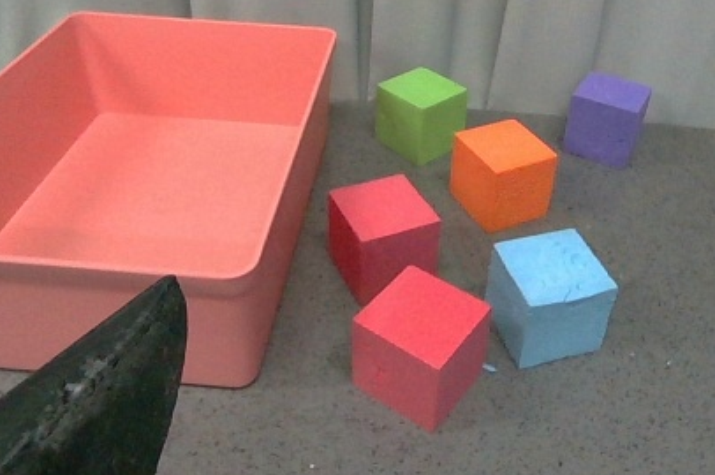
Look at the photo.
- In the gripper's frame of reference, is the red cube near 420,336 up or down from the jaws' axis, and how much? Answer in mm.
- You'd move 204 mm down.
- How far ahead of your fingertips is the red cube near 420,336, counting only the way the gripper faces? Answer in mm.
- 216 mm ahead.
